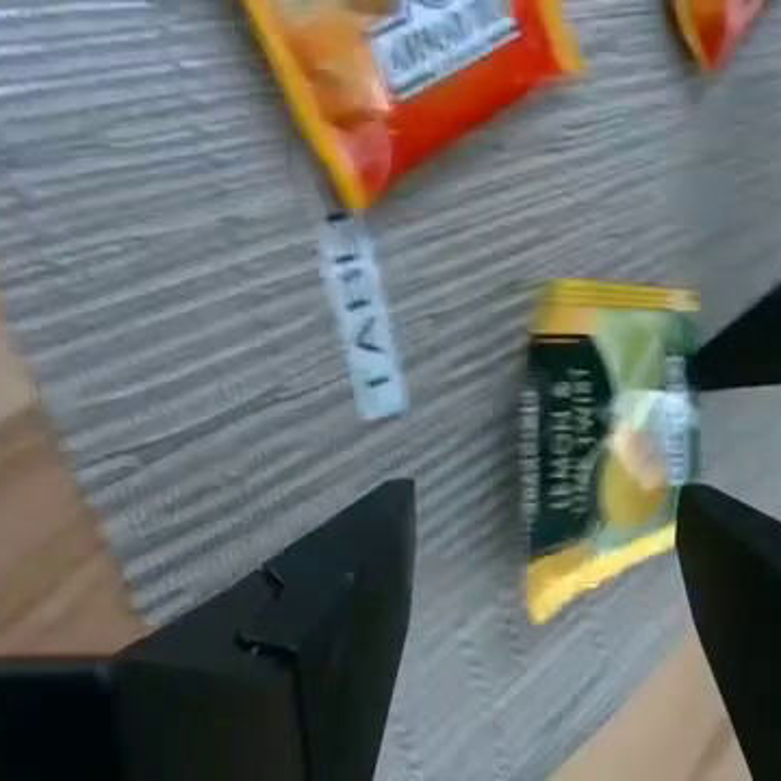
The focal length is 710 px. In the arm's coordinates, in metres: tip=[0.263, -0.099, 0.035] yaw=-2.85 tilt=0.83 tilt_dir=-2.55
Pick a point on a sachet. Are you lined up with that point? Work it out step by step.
Sachet: pixel (612, 443)
Where the gripper would land if lowered vertically: (429, 485)
Gap right in the image ≈ 0.042 m
Gap up in the image ≈ 0.003 m
Image right, in the arm's axes = (cos(yaw), sin(yaw)) = (cos(-2.85), sin(-2.85)) = (-0.958, -0.287)
Image up, in the arm's axes = (-sin(yaw), cos(yaw)) = (0.287, -0.958)
Move = gap right × image right + gap up × image up = 0.042 × (-0.958, -0.287) + 0.003 × (0.287, -0.958) = (-0.039, -0.015) m
Target = tip + move = (0.263, -0.099) + (-0.039, -0.015) = (0.224, -0.114) m
Length of the move = √((-0.039)² + (-0.015)²) = 0.042 m
Lined up (within 0.02 m)? 0.042 ≥ 0.02, so no
